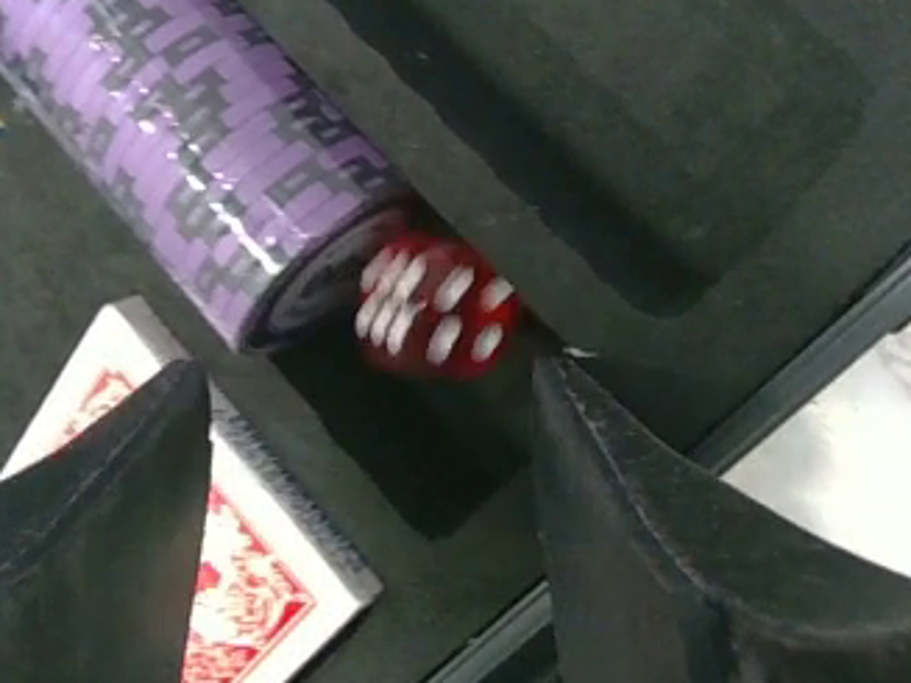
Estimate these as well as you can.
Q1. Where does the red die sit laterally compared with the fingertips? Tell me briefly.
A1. 0.3 inches to the right, approximately.

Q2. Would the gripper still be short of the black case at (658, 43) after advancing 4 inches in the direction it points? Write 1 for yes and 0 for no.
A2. 0

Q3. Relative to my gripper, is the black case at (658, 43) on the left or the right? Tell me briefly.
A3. I'm going with right.

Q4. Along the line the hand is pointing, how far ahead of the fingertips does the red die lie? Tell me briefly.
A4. Roughly 0.4 inches.

